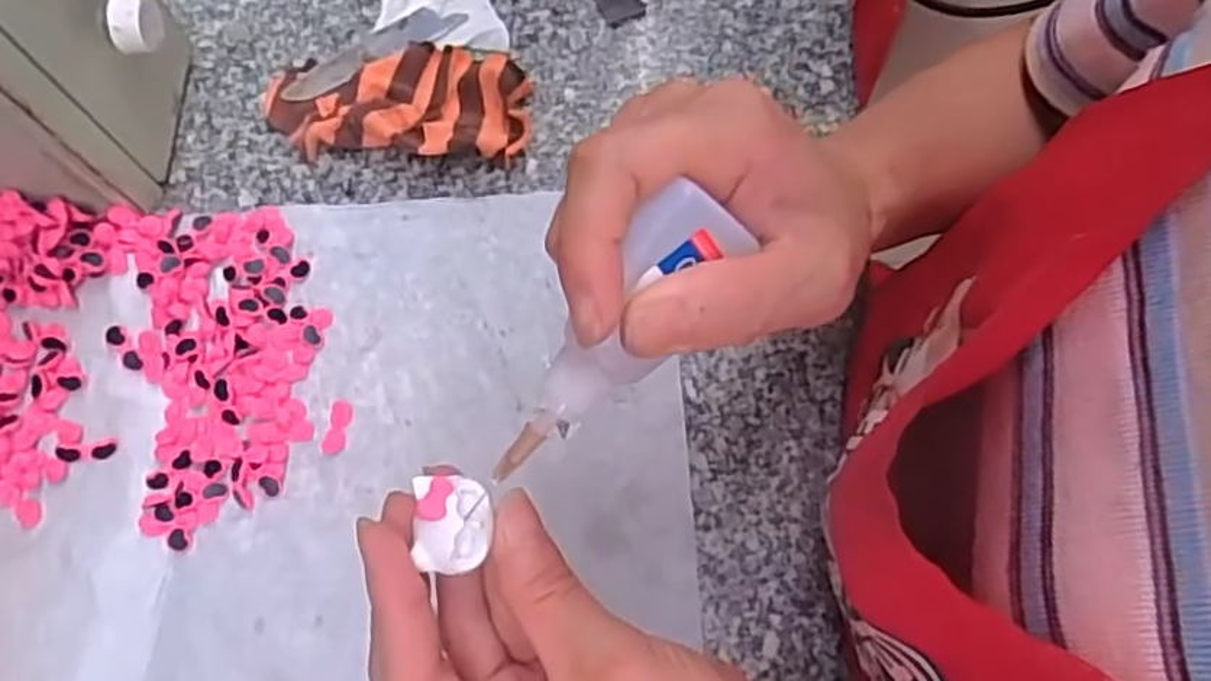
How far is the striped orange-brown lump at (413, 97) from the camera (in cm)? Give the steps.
Edge pixels: (262, 102), (529, 107)
Physical size ≈ 13.8 cm
Size in pixels = √((529 - 262)² + (107 - 102)²) = 267 px
Focal length ≈ 880 px
Depth = focal length × physical size / size in pixels = 880 × 13.8 / 267 = 45.5 cm
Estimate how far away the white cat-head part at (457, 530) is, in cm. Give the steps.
Edge pixels: (452, 474), (452, 575)
Physical size ≈ 2.7 cm
Size in pixels = 575 - 474 = 101 px
Depth = focal length × physical size / size in pixels = 880 × 2.7 / 101 = 23.5 cm
